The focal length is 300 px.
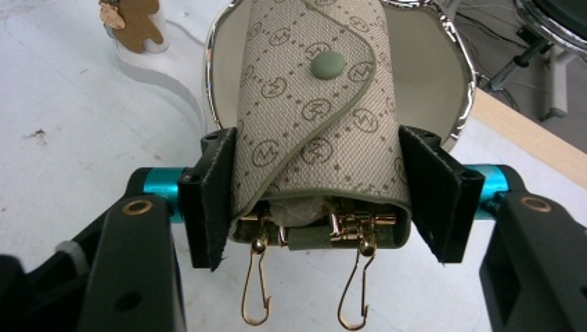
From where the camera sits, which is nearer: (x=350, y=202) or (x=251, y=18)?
(x=350, y=202)

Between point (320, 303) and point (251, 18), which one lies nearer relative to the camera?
point (251, 18)

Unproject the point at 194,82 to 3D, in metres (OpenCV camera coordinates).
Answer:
(-0.072, -0.060, 0.218)

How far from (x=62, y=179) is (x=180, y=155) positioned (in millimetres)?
69

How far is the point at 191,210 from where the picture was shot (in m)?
0.076

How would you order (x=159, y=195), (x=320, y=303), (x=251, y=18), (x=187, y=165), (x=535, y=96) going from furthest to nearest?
(x=535, y=96), (x=187, y=165), (x=320, y=303), (x=251, y=18), (x=159, y=195)

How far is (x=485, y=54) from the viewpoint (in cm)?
148.6

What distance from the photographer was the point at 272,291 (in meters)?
0.172

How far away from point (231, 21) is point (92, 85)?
13.1cm

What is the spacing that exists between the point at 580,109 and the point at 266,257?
1820mm

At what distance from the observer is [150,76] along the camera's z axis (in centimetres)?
22.1

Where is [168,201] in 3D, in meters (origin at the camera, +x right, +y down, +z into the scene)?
(-0.033, 0.010, 0.080)

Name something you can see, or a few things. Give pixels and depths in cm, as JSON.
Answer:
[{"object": "bowl", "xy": [443, 104], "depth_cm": 15.4}, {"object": "charm", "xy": [128, 21], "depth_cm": 19.8}, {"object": "beige key pouch", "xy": [314, 104], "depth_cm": 9.3}]

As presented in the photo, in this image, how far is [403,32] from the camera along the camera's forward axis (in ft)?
0.512

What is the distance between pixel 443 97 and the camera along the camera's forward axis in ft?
0.508

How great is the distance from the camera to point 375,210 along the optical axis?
9.4cm

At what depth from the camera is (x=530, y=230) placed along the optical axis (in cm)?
6.3

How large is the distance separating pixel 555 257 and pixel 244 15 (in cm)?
16.0
